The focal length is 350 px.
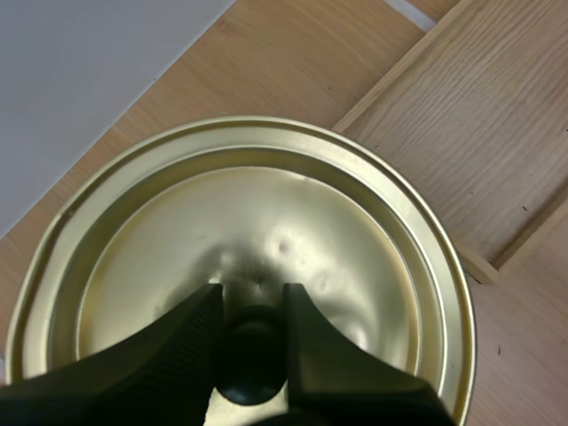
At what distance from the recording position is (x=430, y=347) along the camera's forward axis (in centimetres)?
13.6

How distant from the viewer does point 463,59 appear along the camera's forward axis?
0.269 metres

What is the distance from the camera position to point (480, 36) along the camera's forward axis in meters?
0.269

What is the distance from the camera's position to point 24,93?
307 mm

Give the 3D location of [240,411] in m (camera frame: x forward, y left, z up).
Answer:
(0.131, 0.019, -0.076)

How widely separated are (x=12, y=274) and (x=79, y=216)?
0.225m

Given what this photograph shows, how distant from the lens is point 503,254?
249 mm

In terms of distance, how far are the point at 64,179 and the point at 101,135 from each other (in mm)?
50

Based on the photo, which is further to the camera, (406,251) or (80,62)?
(80,62)

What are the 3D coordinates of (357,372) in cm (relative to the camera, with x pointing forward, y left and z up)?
(6.8, -1.3, -3.2)

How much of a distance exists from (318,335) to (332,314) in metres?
0.054

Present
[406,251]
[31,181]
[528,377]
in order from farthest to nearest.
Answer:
[31,181] → [528,377] → [406,251]

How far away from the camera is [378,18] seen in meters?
0.288

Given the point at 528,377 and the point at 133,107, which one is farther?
the point at 133,107

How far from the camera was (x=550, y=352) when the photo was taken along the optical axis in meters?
0.248

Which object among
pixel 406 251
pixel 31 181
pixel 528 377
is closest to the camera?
pixel 406 251

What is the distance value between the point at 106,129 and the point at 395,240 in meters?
0.266

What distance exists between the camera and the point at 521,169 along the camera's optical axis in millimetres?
256

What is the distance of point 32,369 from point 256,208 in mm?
102

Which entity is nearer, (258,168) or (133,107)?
(258,168)

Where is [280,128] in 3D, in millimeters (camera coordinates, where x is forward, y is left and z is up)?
(135, 4, 33)

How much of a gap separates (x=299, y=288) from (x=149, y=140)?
81mm

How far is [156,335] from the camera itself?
3.53 inches
